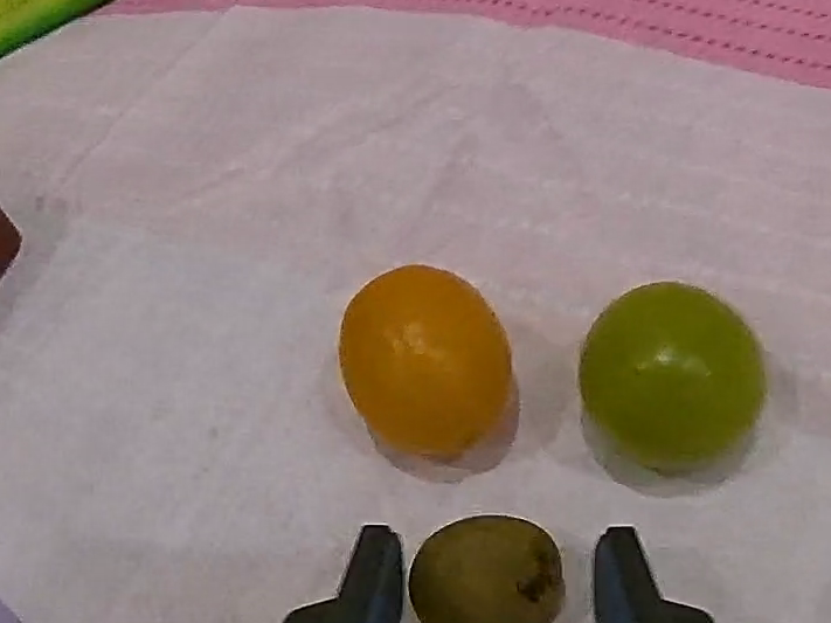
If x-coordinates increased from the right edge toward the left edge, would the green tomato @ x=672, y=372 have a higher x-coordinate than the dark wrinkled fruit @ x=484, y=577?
no
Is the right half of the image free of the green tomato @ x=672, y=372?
no
